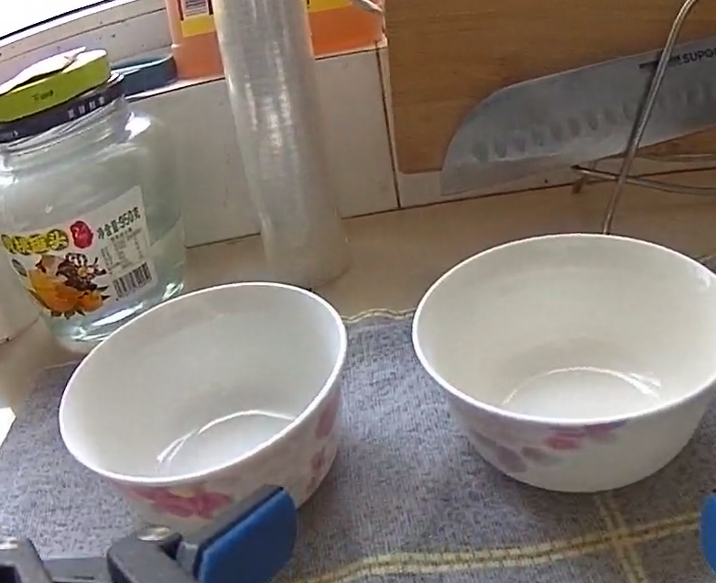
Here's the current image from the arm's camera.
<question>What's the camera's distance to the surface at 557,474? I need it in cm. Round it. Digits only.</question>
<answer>20</answer>
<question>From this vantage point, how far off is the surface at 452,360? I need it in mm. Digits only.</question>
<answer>231</answer>
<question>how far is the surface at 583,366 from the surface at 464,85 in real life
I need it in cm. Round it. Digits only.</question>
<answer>16</answer>
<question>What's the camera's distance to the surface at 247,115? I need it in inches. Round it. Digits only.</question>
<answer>14</answer>
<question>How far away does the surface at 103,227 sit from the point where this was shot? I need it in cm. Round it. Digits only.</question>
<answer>34</answer>
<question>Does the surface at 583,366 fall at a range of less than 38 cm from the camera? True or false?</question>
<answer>True.</answer>
